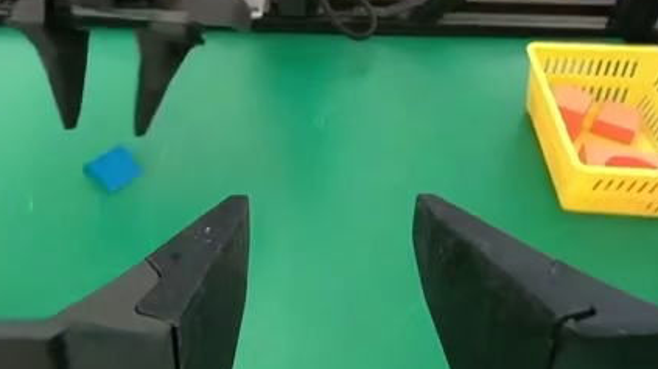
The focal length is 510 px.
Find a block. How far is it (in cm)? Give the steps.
Location: (112, 170)
Endpoints: (94, 181), (134, 158)
Size in the image = √((134 − 94)² + (181 − 158)²) = 46 px
Physical size ≈ 3.5 cm
Depth = focal length × physical size / size in the image = 510 × 3.5 / 46 = 38.8 cm
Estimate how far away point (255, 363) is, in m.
0.285
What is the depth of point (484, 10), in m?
0.567
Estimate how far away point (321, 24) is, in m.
0.545
